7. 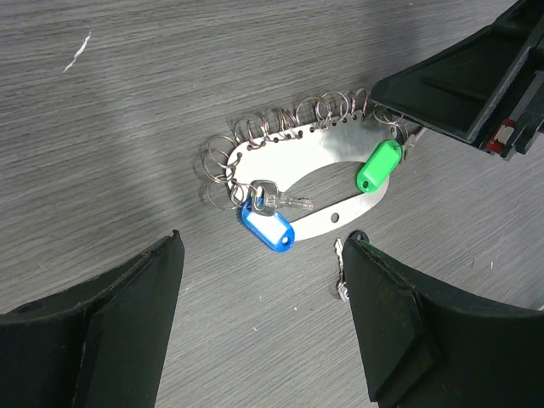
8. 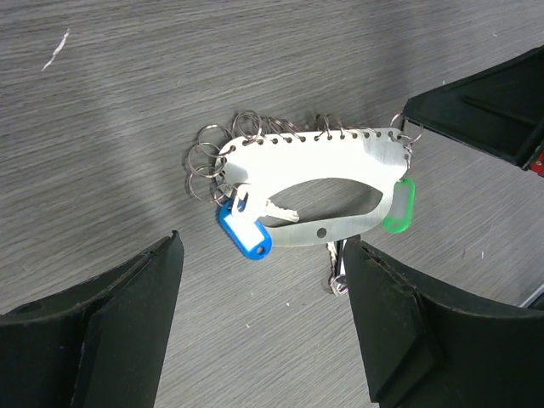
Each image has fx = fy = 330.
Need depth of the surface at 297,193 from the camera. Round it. It's 0.25 meters away.
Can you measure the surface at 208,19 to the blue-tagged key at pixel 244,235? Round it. Straight line: 0.14 meters.
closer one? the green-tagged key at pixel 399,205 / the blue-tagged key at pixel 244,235 That would be the blue-tagged key.
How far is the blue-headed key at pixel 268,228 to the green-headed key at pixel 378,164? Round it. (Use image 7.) Straight line: 0.11 meters.
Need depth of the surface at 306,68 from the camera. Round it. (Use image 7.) That's 0.24 meters.
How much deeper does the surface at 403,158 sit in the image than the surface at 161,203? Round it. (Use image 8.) 0.06 meters farther.
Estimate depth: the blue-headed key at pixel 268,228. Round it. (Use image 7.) Approximately 0.23 meters.
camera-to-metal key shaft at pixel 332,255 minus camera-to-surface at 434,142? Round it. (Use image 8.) -0.05 meters.
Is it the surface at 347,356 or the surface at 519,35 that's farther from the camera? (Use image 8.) That's the surface at 519,35.
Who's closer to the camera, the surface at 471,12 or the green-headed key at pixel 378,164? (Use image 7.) The green-headed key at pixel 378,164 is nearer.
